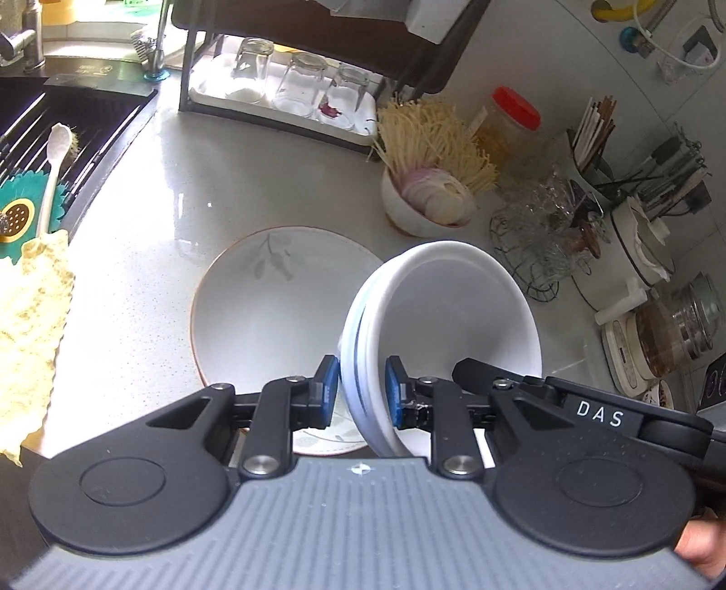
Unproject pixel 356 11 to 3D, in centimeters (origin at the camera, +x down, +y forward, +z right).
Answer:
(-31.3, 29.3, -0.7)

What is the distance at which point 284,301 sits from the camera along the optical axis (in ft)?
0.967

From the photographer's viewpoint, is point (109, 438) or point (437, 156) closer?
point (109, 438)

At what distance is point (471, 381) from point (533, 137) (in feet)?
1.592

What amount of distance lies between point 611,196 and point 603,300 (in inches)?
8.50

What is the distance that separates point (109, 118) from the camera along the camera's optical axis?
0.363 metres

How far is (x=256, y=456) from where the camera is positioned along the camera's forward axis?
63 mm

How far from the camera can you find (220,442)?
0.075m

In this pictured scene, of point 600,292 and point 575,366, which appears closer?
point 575,366

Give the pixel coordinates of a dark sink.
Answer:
(67, 122)

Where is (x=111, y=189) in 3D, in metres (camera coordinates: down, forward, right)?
(-0.103, 0.279, -0.269)

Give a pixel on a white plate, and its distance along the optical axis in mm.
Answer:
(272, 309), 287 mm

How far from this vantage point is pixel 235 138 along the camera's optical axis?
14.80 inches

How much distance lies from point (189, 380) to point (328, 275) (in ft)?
0.513

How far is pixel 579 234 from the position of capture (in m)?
0.380

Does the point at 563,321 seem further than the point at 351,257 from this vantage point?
Yes

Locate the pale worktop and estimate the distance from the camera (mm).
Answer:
(181, 195), 314 mm

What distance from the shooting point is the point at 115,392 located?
0.673 ft

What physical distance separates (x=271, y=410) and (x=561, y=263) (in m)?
0.448

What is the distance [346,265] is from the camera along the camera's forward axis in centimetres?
31.2
